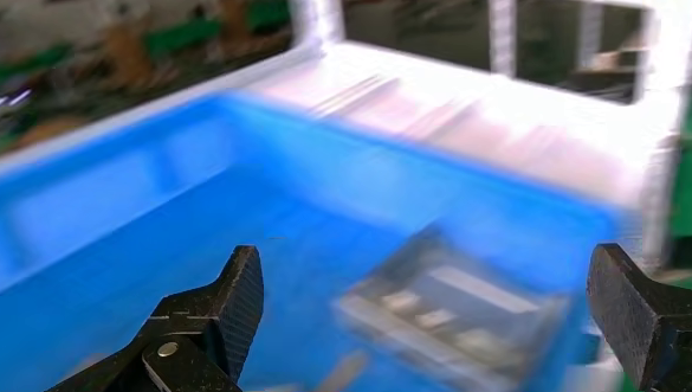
deeper of the spot at pixel 680,148 and the spot at pixel 492,200: the spot at pixel 680,148
the spot at pixel 534,256 → the spot at pixel 542,257 length: 0.7 centimetres
the spot at pixel 534,256 distance from viewpoint: 37.6 centimetres
closer: the spot at pixel 198,325 or the spot at pixel 542,257: the spot at pixel 198,325
the spot at pixel 414,226 z-depth: 44.4 centimetres
the spot at pixel 576,278 depth value: 35.7 centimetres
